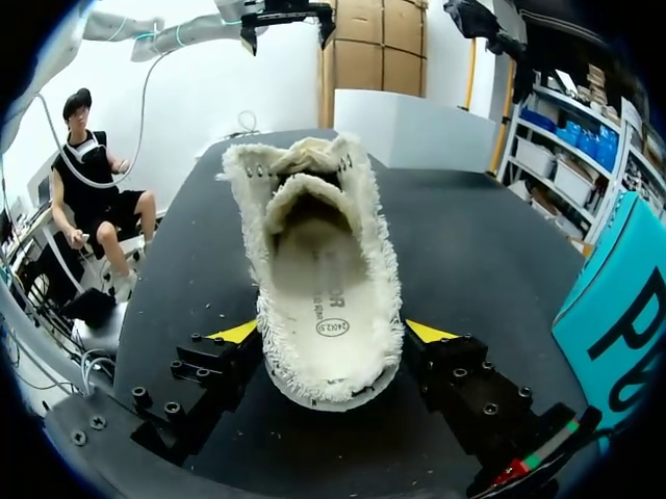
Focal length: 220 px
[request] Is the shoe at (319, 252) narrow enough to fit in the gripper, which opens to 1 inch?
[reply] no
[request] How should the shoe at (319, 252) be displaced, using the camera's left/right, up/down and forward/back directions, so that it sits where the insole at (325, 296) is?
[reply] 0.2 inches right, 1.0 inches down, 0.7 inches back
